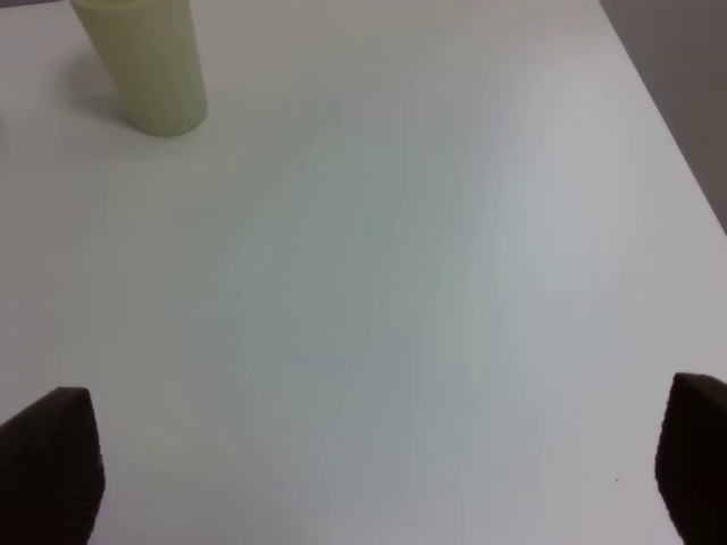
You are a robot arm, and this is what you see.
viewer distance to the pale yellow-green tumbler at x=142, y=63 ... 437 mm
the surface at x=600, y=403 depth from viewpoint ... 378 mm
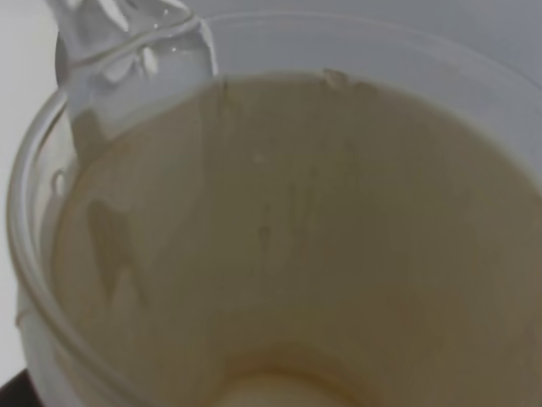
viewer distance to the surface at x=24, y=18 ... 243 mm
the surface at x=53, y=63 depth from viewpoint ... 265 mm
